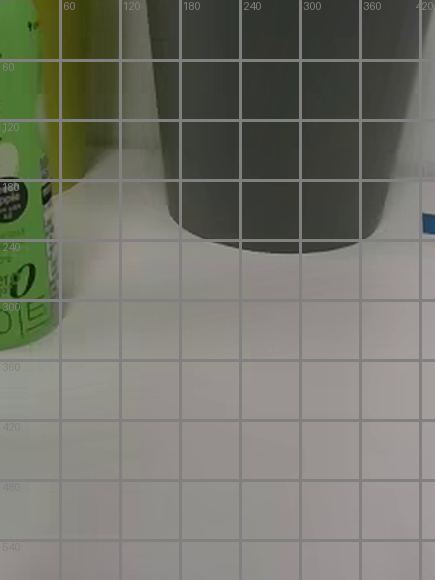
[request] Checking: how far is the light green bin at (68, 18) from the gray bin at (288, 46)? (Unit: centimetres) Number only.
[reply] 18.0
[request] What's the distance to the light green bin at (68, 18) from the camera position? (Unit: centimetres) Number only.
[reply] 46.2
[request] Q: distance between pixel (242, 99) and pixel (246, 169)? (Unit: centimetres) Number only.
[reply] 4.3
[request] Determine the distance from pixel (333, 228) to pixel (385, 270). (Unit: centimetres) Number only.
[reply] 4.2
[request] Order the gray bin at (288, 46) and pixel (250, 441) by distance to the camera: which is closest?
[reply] pixel (250, 441)
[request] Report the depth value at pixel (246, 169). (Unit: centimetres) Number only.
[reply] 41.0
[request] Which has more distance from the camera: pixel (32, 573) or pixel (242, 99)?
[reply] pixel (242, 99)
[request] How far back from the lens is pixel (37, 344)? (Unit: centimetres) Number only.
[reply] 34.0
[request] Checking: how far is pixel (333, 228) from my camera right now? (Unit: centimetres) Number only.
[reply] 43.6
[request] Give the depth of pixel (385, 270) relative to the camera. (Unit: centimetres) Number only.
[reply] 42.5
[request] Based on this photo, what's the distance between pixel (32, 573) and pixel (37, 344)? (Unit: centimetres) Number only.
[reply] 13.4
